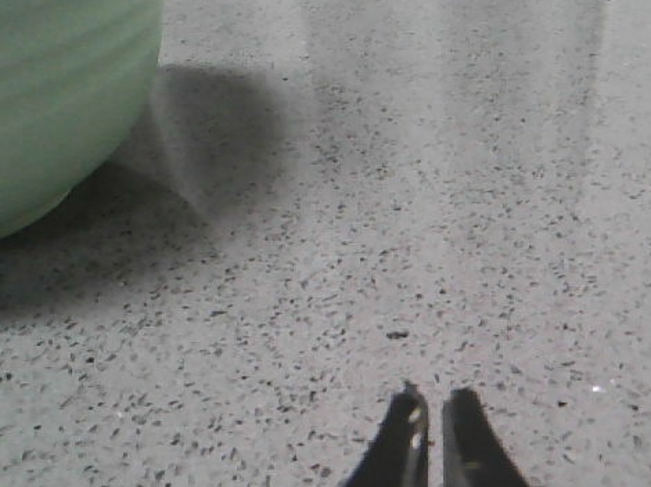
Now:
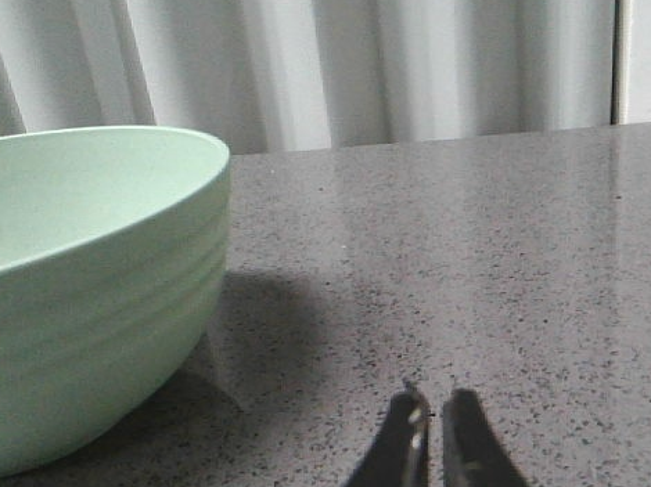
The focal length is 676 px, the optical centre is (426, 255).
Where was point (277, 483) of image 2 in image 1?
[228, 270]
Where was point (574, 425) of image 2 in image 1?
[548, 220]
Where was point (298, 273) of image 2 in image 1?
[252, 67]
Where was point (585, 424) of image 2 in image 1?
[559, 218]
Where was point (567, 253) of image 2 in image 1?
[550, 54]
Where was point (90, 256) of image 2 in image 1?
out of view
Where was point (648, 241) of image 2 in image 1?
[639, 43]
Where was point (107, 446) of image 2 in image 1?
[40, 233]
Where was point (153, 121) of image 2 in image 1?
out of view
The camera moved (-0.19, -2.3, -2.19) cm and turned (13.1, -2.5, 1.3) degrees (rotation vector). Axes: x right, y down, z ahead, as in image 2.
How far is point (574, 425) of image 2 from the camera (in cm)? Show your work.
In image 1: (548, 220)
Lens distortion: small
Without the rotation = (548, 220) rotated by (-13.1, 2.5, -1.3) degrees = (582, 373)
Disparity in y = 373 - 425 = -52 px
Pixels from centre = 373 - 255 = 118 px
Depth = (focal length × move down - pixels from centre × move ahead) / disparity = (676 × (-2.3) - 118 × (-2.19)) / (-52) = (-1554.8 - (-258.42)) / (-52) = -1296.38 / (-52) = 24.9 cm
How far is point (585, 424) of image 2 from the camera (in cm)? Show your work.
In image 1: (559, 218)
Lens distortion: small
Without the rotation = (559, 218) rotated by (-13.1, 2.5, -1.3) degrees = (593, 371)
Disparity in y = 371 - 424 = -53 px
Pixels from centre = 371 - 255 = 116 px
Depth = (focal length × move down - pixels from centre × move ahead) / disparity = (676 × (-2.3) - 116 × (-2.19)) / (-53) = (-1554.8 - (-254.04)) / (-53) = -1300.76 / (-53) = 24.5 cm
